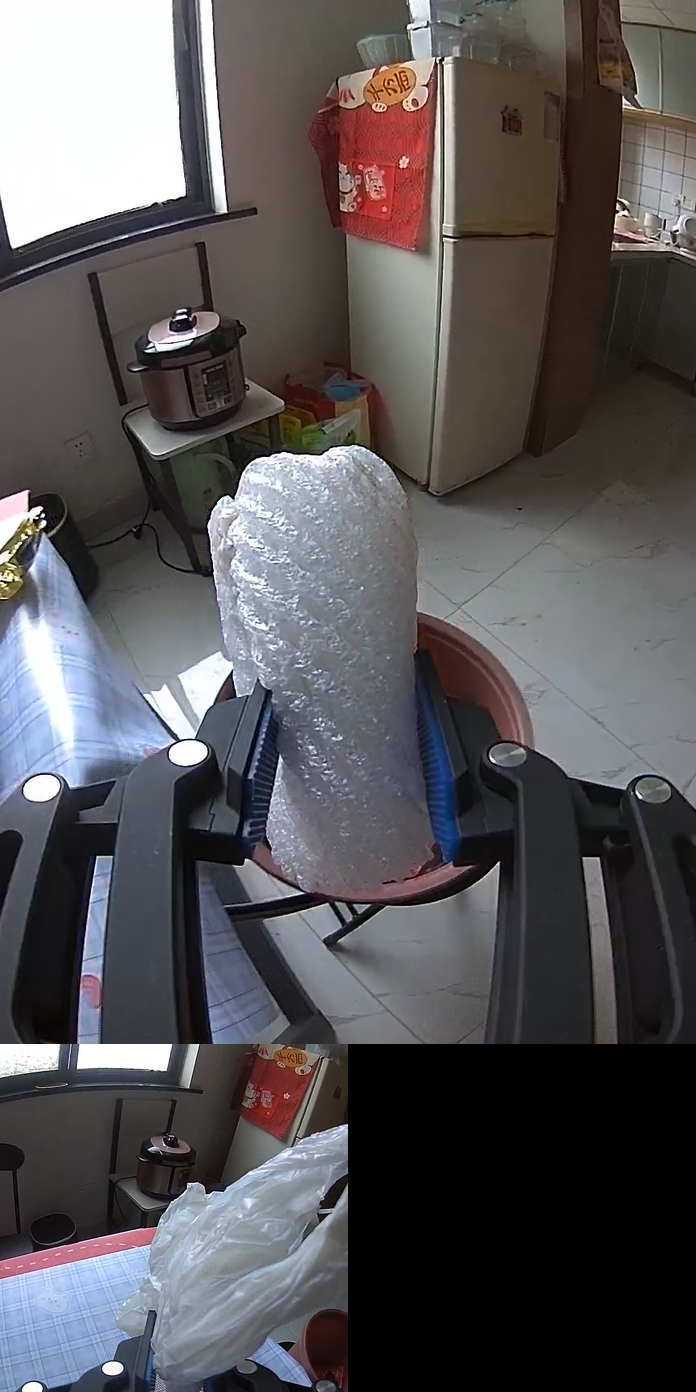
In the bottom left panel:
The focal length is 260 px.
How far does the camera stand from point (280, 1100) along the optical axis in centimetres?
130.3

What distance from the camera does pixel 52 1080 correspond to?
1038 millimetres

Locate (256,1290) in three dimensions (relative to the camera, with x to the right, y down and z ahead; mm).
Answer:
(21, 18, 64)

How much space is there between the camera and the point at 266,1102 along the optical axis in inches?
54.21

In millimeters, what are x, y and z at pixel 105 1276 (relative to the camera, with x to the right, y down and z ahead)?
(-128, 106, 469)

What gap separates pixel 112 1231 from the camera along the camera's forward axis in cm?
160.7

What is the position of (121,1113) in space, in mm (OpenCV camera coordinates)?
(-271, -549, 1264)

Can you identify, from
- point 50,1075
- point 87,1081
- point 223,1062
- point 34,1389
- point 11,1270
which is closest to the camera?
point 34,1389

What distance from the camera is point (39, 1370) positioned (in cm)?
29.6

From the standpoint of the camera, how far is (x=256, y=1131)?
1497 millimetres

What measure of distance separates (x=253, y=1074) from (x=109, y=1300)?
154.0 centimetres

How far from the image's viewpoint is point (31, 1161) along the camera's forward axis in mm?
1100

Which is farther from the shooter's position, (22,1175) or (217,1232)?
(22,1175)

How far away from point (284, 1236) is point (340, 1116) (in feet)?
5.875

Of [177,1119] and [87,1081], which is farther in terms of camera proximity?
[177,1119]

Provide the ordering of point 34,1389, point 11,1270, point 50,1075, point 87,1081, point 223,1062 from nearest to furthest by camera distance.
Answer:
1. point 34,1389
2. point 11,1270
3. point 50,1075
4. point 87,1081
5. point 223,1062

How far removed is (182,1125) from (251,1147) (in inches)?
17.64

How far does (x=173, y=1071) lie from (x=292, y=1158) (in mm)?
1627

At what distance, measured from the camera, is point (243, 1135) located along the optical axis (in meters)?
1.583

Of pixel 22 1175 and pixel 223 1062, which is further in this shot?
pixel 223 1062

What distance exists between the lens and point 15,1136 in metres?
0.978

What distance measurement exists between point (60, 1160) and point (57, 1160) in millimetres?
13

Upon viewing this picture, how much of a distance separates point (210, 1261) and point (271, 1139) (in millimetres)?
1540
